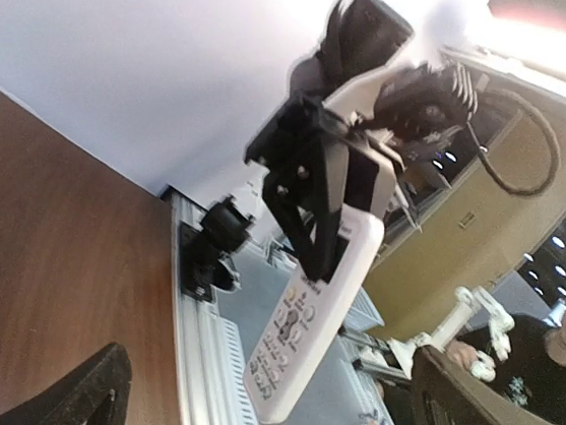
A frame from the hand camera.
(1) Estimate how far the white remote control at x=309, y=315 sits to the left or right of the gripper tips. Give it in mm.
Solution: Approximately 21 mm right.
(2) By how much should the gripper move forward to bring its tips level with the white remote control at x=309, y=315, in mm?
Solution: Approx. 69 mm.
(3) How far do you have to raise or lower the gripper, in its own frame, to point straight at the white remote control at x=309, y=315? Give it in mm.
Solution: Move 46 mm down.
